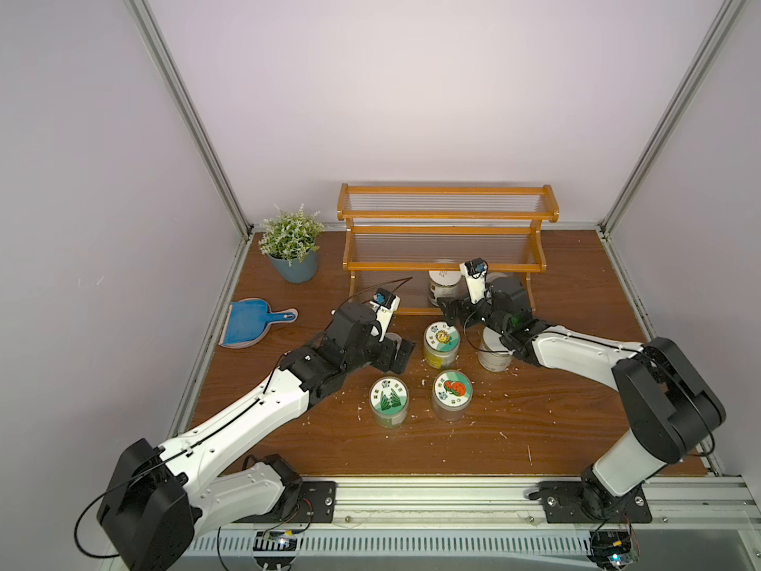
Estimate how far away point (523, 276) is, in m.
1.050
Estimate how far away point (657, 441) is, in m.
0.467
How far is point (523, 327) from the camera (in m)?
0.708
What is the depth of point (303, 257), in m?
0.999
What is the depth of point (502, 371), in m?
0.919
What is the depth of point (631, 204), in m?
1.159
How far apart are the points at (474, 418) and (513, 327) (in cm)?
27.3
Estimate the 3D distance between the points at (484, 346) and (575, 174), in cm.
59.2
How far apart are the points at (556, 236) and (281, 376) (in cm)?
98.7
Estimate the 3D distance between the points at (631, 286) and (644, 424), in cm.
78.5
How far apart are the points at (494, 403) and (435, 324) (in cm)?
22.2
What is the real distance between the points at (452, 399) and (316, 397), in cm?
33.4
